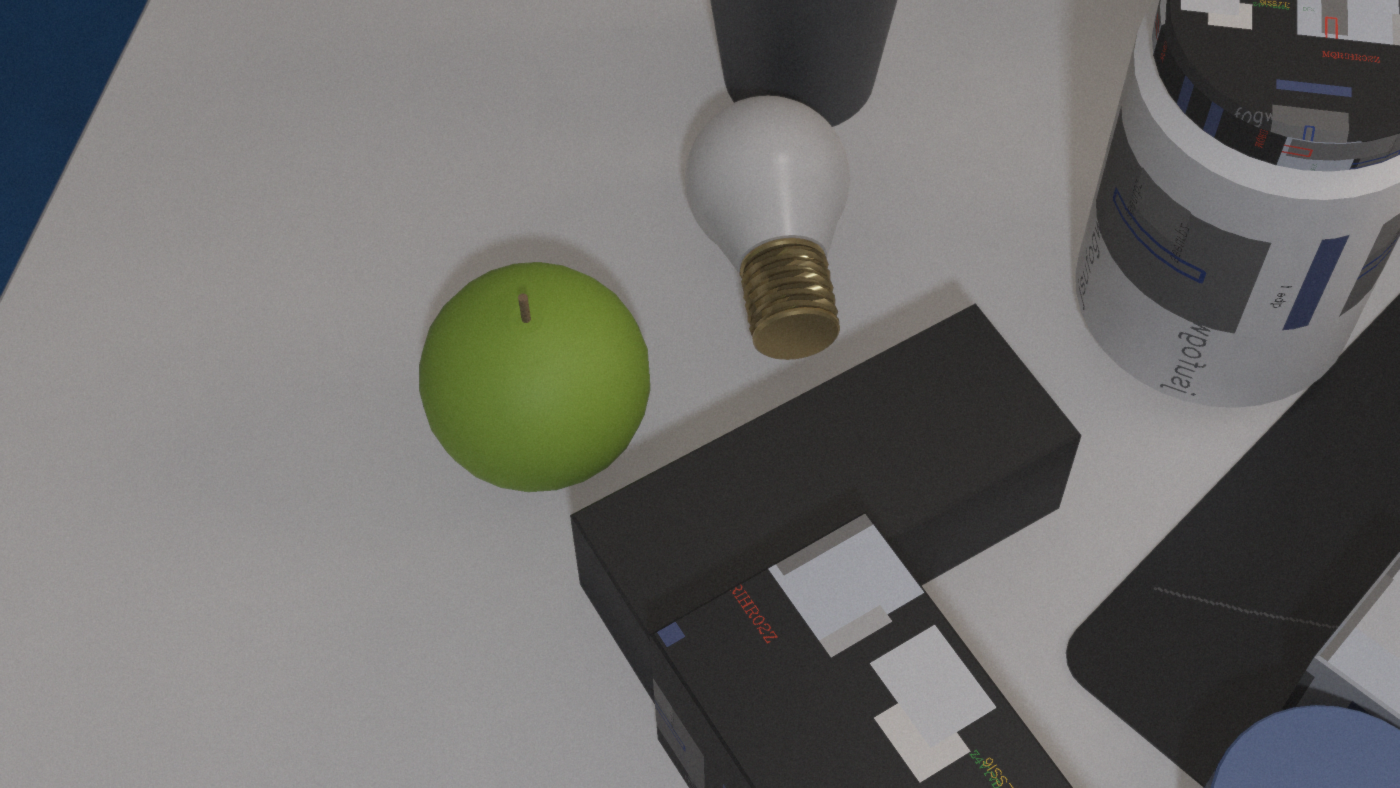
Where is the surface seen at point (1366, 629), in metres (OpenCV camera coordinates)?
(0.167, 0.059, 0.500)

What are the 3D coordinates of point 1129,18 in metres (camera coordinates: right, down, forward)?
(0.141, -0.123, 0.652)

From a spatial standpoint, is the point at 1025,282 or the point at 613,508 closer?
the point at 613,508

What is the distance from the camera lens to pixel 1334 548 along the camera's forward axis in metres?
0.550

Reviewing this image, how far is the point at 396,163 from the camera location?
0.624 m

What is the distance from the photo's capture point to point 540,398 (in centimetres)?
51.8

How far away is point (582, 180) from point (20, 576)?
0.203m

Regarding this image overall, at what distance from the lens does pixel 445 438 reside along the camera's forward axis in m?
0.534

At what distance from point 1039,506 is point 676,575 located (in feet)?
0.362

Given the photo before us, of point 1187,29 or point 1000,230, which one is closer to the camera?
point 1187,29

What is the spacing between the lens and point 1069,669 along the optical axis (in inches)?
21.01

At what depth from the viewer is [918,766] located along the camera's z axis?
17.66 inches

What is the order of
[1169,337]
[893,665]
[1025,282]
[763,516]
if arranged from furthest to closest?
[1025,282]
[1169,337]
[763,516]
[893,665]

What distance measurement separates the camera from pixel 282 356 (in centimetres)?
58.8

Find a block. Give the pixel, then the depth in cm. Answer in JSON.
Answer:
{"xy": [826, 461], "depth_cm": 51.9}

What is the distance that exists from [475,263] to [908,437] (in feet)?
0.513

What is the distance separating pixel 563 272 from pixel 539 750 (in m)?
0.128

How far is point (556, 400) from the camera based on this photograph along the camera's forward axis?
20.45 inches
